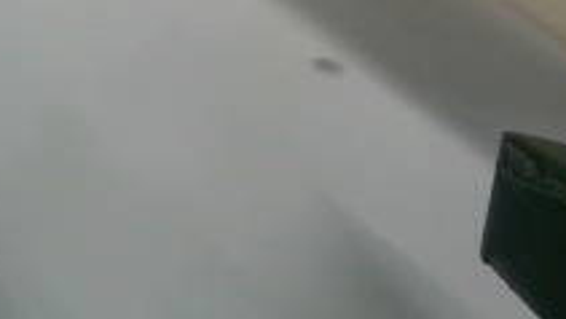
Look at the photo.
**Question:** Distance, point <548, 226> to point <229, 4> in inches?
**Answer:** 4.2 inches

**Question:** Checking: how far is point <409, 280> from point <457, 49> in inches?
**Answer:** 2.6 inches

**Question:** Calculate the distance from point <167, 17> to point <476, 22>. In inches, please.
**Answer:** 3.4 inches

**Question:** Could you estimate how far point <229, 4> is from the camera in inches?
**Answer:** 6.5 inches

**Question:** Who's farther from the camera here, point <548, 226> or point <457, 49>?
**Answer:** point <457, 49>

